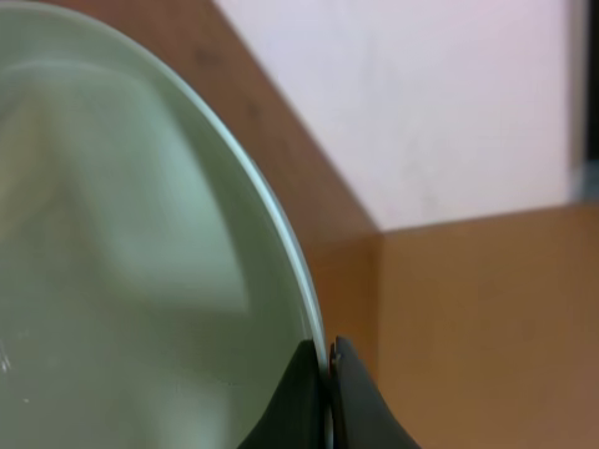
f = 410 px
Please compare the spot at pixel (x=574, y=409) and the spot at pixel (x=412, y=369) and say which is nearer to the camera.
It looks like the spot at pixel (x=574, y=409) is nearer.
Give me the range from the camera to the spot at pixel (x=451, y=33).
The camera is 0.476 m from the spot at pixel (x=451, y=33).
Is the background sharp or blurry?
The background is quite blurry.
What's nearer the camera in this picture, the spot at pixel (x=341, y=250) or the pale green plate at (x=82, y=250)?
The pale green plate at (x=82, y=250) is closer to the camera.
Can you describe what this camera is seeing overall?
A smooth, pale green rounded object with a thin rim fills the left side of the view, very close to the camera. Dark pointed gripper tips meet its edge at the bottom. Behind it are blurry brown and tan surfaces and a whitish area toward the upper right.
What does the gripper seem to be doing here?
Holding a pale green dish-like object by its rim
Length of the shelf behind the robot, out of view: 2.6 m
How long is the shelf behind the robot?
2.6 m
Can you tell how far the spot at pixel (x=212, y=394) is from the camera?
Maybe 0.127 m.
